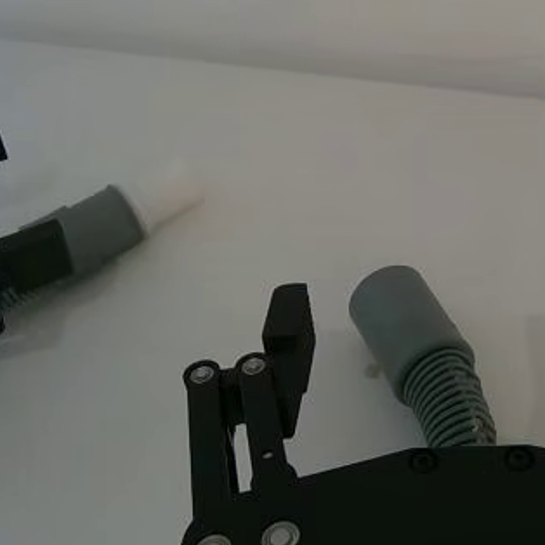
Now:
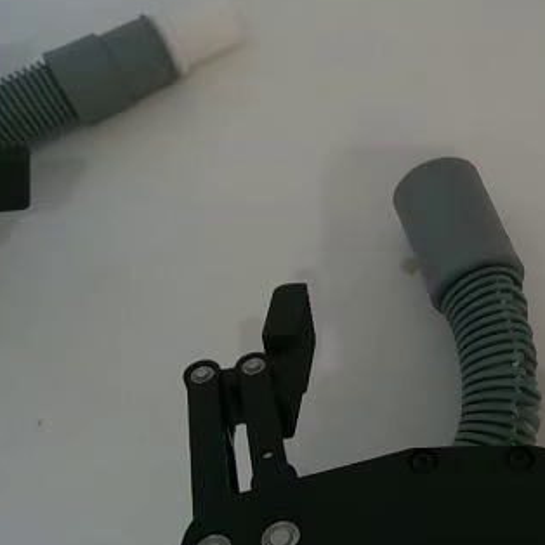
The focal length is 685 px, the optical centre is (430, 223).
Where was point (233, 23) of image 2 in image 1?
[190, 185]
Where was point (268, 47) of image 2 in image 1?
[223, 202]
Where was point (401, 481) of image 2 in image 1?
on the gripper
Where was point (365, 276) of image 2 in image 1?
[331, 387]
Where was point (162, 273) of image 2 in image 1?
[139, 410]
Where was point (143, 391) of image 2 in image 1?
[127, 523]
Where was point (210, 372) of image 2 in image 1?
on the gripper
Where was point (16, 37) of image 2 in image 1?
out of view
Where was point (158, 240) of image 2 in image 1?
[134, 380]
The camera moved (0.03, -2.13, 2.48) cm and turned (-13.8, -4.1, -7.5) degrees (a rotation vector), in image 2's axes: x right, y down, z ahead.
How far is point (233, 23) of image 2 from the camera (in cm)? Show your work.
Match in image 1: (190, 185)
Lens distortion: small
Without the rotation = (190, 185) rotated by (13.8, 4.1, 7.5) degrees = (252, -12)
Parallax in y = -12 - 23 = -35 px
Pixels from centre = -12 - 223 = -235 px
Depth = (focal length × move down - pixels from centre × move ahead) / parallax = (685 × (-2.13) - (-235) × 2.48) / (-35) = (-1459.05 - (-582.8)) / (-35) = -876.25 / (-35) = 25.0 cm
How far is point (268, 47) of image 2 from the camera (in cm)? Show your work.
Match in image 1: (223, 202)
Lens distortion: small
Without the rotation = (223, 202) rotated by (13.8, 4.1, 7.5) degrees = (284, 10)
Parallax in y = 10 - 47 = -37 px
Pixels from centre = 10 - 223 = -213 px
Depth = (focal length × move down - pixels from centre × move ahead) / parallax = (685 × (-2.13) - (-213) × 2.48) / (-37) = (-1459.05 - (-528.24)) / (-37) = -930.81 / (-37) = 25.2 cm
